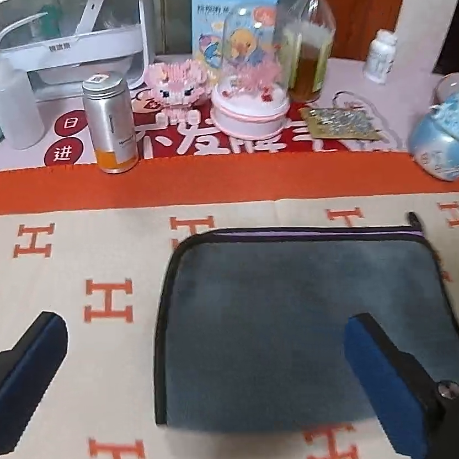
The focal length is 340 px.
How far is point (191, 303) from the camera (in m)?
0.286
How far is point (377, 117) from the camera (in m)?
0.487
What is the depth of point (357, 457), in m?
0.210
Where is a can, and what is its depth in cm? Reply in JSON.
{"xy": [107, 95], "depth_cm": 32.0}
